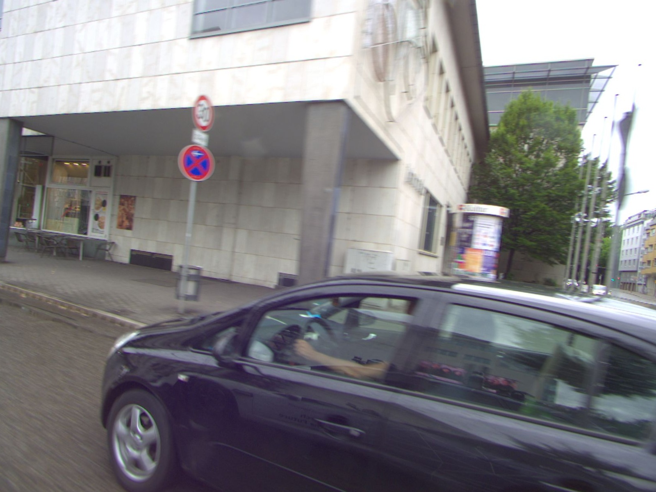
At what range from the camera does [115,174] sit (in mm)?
14642

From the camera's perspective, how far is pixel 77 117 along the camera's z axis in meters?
9.83

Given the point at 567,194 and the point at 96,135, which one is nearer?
the point at 96,135

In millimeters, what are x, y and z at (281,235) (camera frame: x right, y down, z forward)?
(-1366, -285, 11768)

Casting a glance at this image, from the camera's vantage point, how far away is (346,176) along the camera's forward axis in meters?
11.0

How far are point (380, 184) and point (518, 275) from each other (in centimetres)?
2563

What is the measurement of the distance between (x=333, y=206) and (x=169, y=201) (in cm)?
860

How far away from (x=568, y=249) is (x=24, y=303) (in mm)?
27886

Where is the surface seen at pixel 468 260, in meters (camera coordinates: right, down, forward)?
(3.70, 0.38, 10.84)

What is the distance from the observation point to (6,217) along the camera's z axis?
10996mm

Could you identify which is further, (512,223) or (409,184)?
(512,223)

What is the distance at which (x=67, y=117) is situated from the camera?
9.97 metres

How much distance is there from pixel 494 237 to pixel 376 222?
3.15 meters

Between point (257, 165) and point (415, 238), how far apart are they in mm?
5461

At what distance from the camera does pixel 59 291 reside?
8.12 m

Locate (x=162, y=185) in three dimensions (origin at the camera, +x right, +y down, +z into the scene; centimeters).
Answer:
(-567, -200, 1370)

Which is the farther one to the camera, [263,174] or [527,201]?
[527,201]

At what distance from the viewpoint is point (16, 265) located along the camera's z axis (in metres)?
11.0

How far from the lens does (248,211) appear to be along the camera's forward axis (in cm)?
1225

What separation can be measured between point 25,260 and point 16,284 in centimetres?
461

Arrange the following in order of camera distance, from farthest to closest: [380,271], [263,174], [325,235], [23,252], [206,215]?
[23,252], [206,215], [263,174], [380,271], [325,235]

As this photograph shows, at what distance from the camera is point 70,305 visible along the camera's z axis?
277 inches

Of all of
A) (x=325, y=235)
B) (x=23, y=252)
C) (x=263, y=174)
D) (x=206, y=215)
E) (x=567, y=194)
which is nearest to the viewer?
(x=325, y=235)
